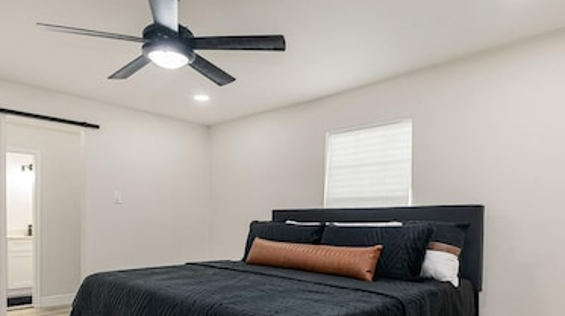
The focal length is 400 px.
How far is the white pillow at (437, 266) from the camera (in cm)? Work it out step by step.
Endpoints: (422, 261), (458, 271)
Physical span ≈ 25.5 cm
Span in pixels = √((458 − 422)² + (271 − 261)²) = 37 px
Distance from the camera = focal length × physical span / span in pixels = 400 × 25.5 / 37 = 275.7 cm
